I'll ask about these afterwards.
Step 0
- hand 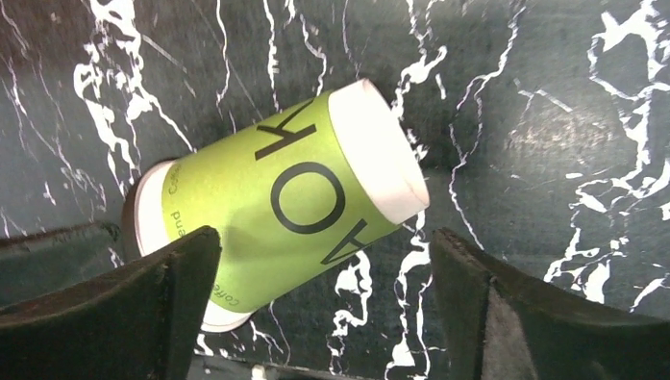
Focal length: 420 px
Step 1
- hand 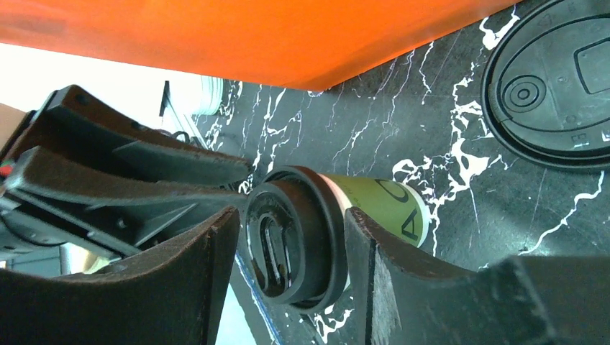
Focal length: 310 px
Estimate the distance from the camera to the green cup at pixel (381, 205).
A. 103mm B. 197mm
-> B
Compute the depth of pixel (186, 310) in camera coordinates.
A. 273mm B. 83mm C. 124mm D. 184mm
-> B
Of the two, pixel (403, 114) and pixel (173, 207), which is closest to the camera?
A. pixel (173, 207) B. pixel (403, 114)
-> A
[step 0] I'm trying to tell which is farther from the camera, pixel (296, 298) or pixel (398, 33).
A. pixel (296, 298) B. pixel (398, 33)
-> A
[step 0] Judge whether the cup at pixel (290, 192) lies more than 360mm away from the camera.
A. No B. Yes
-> A
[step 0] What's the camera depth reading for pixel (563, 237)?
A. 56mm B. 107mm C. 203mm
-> C
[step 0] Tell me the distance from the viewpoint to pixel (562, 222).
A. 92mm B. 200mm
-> B
